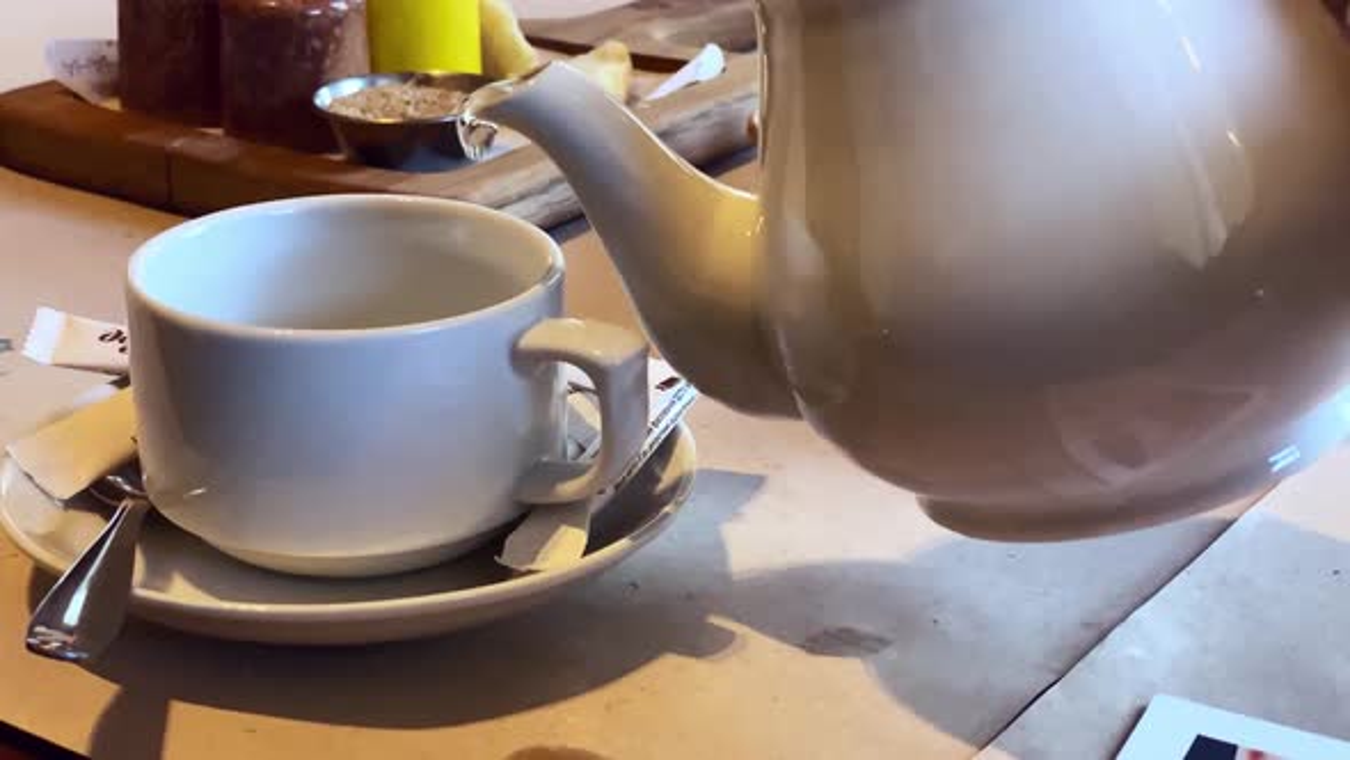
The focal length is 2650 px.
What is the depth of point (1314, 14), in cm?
48.5
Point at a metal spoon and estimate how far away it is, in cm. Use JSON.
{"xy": [94, 580], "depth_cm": 54.5}
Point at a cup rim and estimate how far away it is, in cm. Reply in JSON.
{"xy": [328, 202], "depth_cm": 61.0}
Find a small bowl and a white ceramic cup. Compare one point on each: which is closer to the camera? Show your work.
Small bowl: at (399, 131), depth: about 82.2 cm
White ceramic cup: at (364, 378), depth: about 54.1 cm
Depths: 54.1 < 82.2
Closer: white ceramic cup
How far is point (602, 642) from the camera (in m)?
0.57
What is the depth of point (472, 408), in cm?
55.3
